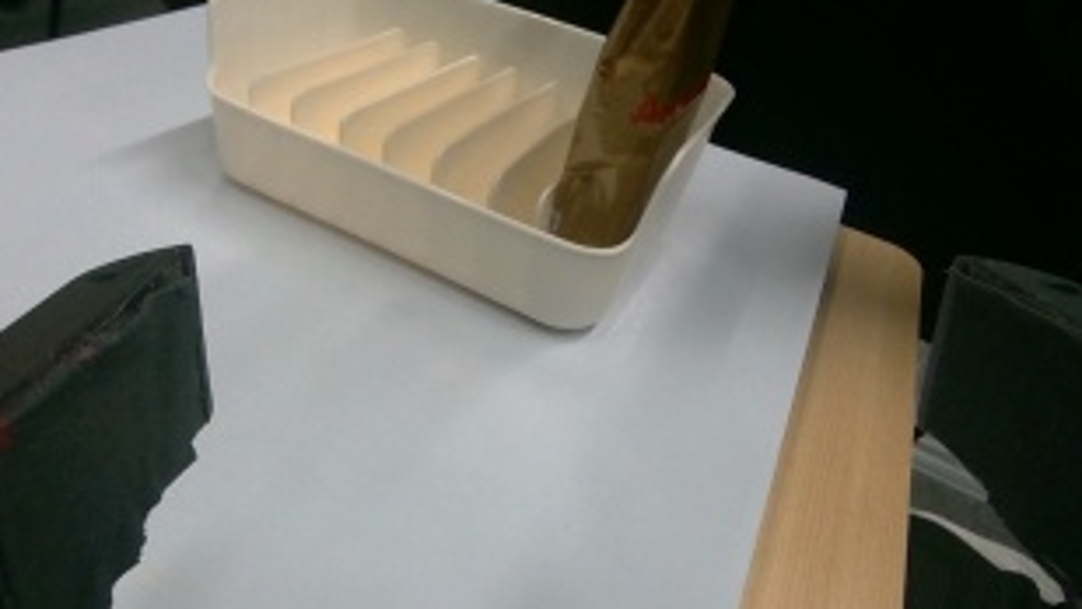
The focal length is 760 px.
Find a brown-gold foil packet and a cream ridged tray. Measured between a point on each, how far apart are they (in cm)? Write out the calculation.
Brown-gold foil packet: pixel (653, 61), depth ≈ 28.3 cm
Cream ridged tray: pixel (348, 29), depth ≈ 44.6 cm
Gap across the image ≈ 15.7 cm
Depth gap = 44.6 - 28.3 = 16.3 cm
Total distance = √(gap across the image² + depth gap²) = √(15.7² + 16.3²) = 22.6 cm
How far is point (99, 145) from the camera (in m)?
0.399
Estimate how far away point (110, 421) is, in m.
0.069
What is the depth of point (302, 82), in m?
0.372
